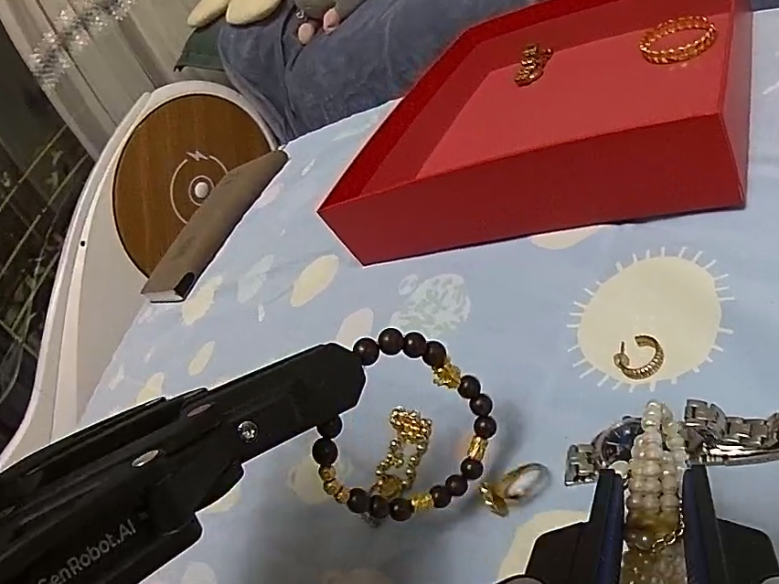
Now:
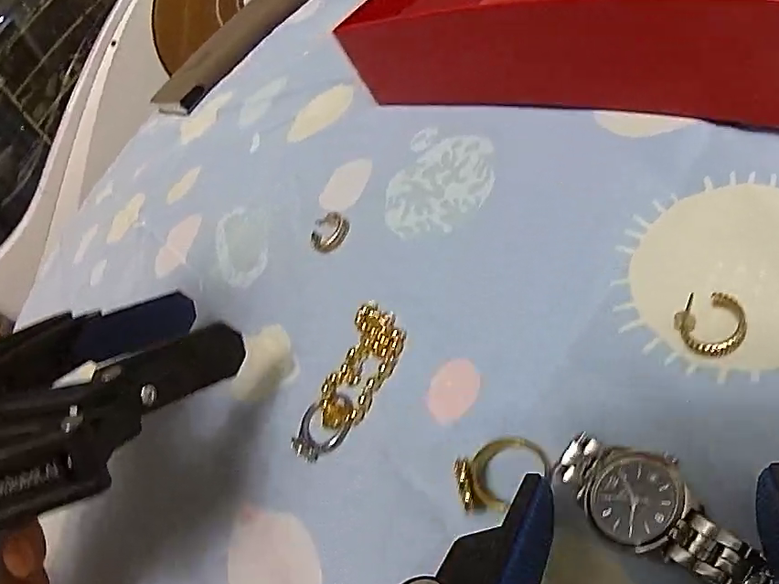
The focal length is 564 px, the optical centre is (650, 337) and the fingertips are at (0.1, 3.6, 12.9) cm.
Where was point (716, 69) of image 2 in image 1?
[610, 184]
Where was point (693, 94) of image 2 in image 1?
[597, 207]
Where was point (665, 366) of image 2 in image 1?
[614, 391]
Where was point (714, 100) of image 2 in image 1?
[613, 207]
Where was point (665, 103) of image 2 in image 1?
[579, 218]
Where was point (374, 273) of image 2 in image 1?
[396, 387]
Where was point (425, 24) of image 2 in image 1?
[390, 196]
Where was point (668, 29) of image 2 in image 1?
[565, 167]
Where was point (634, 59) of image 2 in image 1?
[548, 193]
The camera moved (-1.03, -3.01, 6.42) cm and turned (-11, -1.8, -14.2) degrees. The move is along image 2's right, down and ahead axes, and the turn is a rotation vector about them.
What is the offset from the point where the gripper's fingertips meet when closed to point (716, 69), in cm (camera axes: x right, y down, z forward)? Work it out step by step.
Same point in image 1: (610, 184)
Lens distortion: too large to triangulate
Depth: about 16.1 cm
Right of the camera: about 2.0 cm
Down from the camera: about -8.4 cm
Offset = (right, down, depth) - fingertips = (2.0, -8.4, 16.1) - (0.1, 3.6, 12.9) = (1.9, -12.0, 3.2) cm
Between the fingers? no
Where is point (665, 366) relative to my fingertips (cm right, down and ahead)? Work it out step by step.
Same point in image 1: (614, 391)
Lens distortion: small
With the camera's turn undone = (614, 391) rotated by (11, 1.8, 14.2) degrees = (633, 275)
Parallax in y = 275 - 366 = -91 px
Pixels from centre = 275 - 337 = -62 px
Depth = (focal length * move down - pixels from centre * move ahead) / parallax = (564 * (-3.01) - (-62) * 6.42) / (-91) = (-1697.64 - (-398.04)) / (-91) = -1299.6 / (-91) = 14.3 cm
Right of the camera = (x - centre x) * depth / focal length = (665 - 650) * 14.3 / 564 = 0.4 cm
Down from the camera = (y - centre y) * depth / focal length = (366 - 337) * 14.3 / 564 = 0.7 cm
Offset = (right, down, depth) - fingertips = (0.4, 0.7, 14.3) - (0.1, 3.6, 12.9) = (0.3, -2.9, 1.4) cm
Between the fingers? no
